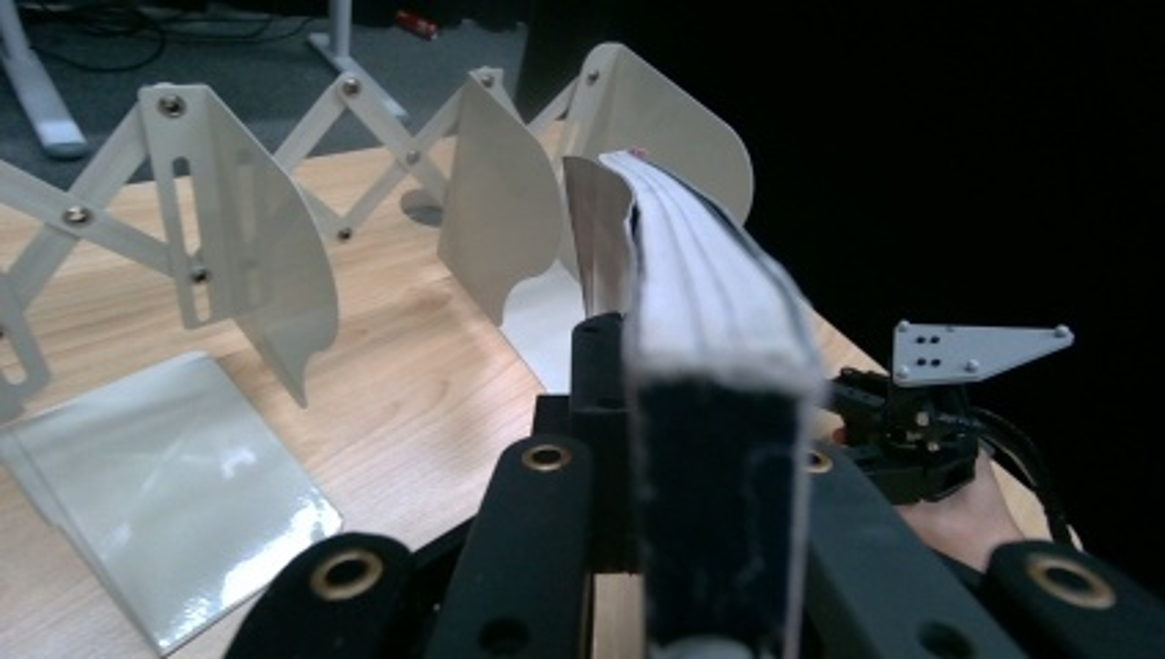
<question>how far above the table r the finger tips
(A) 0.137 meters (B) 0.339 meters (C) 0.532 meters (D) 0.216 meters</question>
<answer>D</answer>
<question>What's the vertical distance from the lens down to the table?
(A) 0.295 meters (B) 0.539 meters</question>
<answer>A</answer>
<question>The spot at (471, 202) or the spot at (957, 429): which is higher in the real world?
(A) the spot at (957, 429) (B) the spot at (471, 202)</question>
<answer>A</answer>
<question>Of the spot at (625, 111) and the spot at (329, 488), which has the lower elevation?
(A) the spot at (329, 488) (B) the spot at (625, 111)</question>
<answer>A</answer>
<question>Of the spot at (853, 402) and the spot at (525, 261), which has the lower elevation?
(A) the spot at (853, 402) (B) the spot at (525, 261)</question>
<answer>A</answer>
